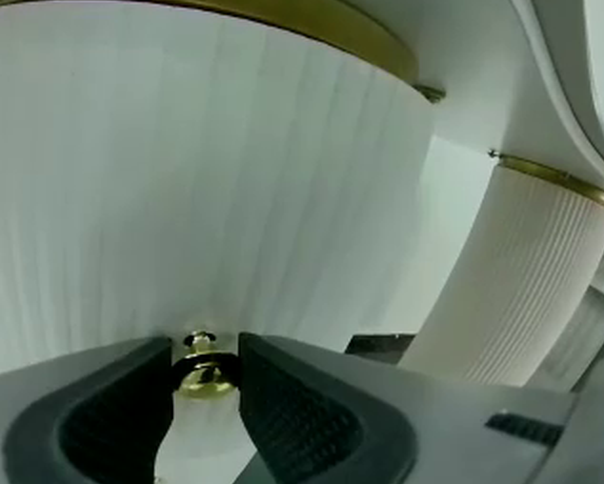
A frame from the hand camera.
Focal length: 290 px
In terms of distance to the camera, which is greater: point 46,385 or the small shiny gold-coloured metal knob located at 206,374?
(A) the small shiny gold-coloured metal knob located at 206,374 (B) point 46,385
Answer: A
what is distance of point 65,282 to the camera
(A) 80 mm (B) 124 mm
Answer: A
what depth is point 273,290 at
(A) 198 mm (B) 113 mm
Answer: B
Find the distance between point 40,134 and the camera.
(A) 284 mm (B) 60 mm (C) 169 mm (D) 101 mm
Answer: B
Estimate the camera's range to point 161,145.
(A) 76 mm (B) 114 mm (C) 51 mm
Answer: A
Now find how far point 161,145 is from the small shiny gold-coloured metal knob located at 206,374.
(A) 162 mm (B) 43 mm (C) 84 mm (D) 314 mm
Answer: C
